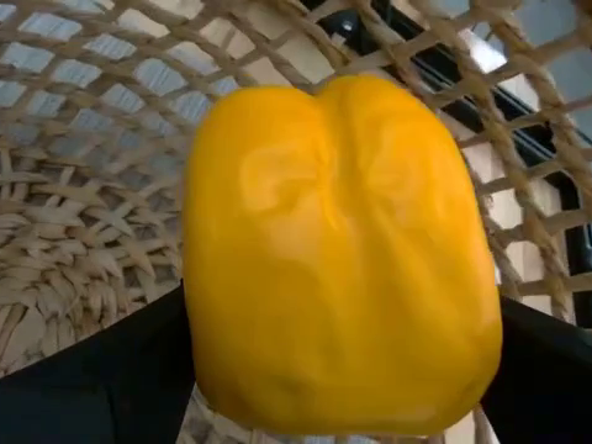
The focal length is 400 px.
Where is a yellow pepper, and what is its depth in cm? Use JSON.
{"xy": [342, 234], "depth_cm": 7.4}
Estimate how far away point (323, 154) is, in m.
0.08
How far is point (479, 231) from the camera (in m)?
0.08
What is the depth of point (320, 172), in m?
0.08
